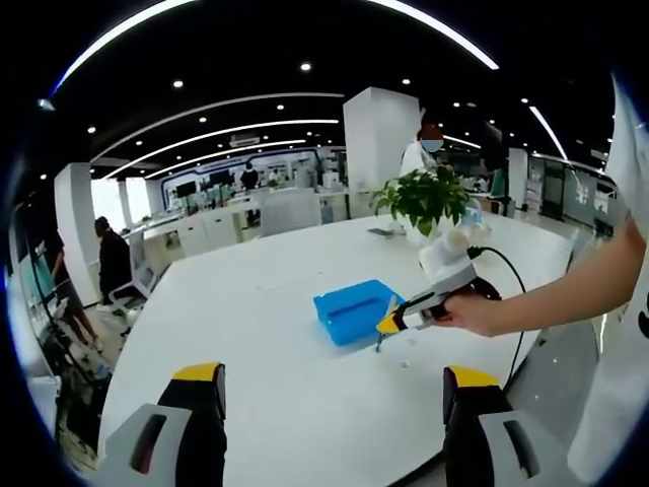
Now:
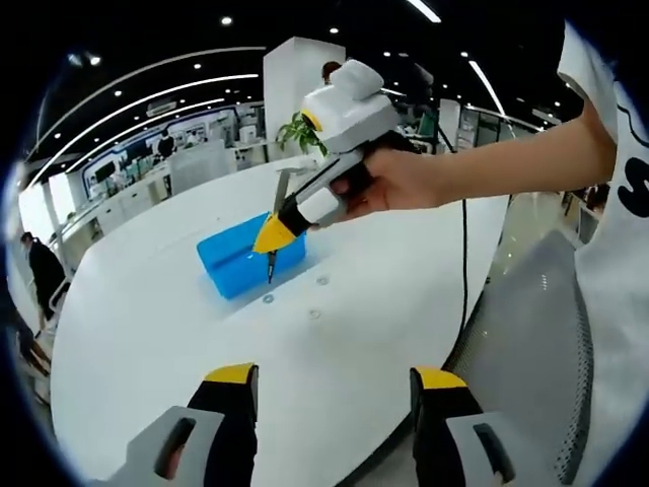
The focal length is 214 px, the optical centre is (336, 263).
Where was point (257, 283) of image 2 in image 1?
[363, 336]
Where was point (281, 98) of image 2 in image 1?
[361, 146]
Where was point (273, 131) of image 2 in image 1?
[356, 181]
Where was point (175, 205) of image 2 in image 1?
[272, 247]
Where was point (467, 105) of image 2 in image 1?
[534, 152]
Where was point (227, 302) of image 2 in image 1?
[337, 347]
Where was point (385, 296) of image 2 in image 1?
[454, 357]
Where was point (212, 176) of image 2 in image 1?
[298, 219]
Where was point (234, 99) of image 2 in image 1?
[315, 142]
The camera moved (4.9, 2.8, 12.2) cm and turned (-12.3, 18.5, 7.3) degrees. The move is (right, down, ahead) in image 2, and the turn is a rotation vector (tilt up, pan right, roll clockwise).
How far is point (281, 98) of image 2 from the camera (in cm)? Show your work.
Same point in image 1: (361, 146)
Lens distortion: too large to triangulate
Depth ~ 250.8 cm
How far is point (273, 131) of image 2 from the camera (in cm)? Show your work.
Same point in image 1: (356, 181)
Lens distortion: too large to triangulate
Depth ~ 300.2 cm
